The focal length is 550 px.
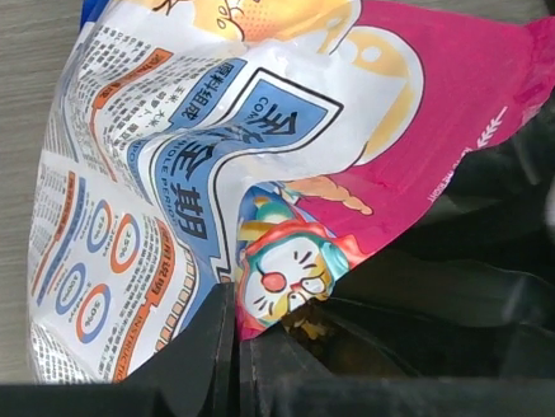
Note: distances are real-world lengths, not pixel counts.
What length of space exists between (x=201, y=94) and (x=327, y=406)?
0.147m

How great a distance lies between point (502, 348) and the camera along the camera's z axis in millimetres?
124

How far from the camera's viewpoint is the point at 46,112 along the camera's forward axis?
1.354 ft

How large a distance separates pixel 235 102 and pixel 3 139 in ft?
1.042

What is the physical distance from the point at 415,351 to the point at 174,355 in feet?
0.317

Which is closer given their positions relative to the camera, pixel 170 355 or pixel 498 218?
pixel 170 355

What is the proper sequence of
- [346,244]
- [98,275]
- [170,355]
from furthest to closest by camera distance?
[98,275] → [346,244] → [170,355]

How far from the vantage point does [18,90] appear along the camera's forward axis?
1.339ft

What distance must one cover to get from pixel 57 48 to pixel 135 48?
25.2 cm

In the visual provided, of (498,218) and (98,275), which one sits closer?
(498,218)

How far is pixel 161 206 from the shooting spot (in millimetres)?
158

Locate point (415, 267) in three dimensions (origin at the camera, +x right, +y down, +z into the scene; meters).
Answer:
(0.047, 0.020, 0.191)

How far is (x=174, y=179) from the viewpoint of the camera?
6.07 inches

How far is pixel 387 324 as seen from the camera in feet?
0.604

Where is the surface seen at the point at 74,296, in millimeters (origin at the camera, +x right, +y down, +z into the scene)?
(-73, 32, 192)

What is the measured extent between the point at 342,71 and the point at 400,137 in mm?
30

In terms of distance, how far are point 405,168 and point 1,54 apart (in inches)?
14.58

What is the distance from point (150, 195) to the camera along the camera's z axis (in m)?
0.163

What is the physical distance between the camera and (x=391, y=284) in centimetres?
19.5

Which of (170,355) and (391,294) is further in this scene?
(391,294)

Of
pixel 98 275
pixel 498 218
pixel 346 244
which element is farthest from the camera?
pixel 98 275

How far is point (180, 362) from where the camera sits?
8.8cm

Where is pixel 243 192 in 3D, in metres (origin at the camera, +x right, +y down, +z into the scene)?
(-0.009, -0.004, 0.139)
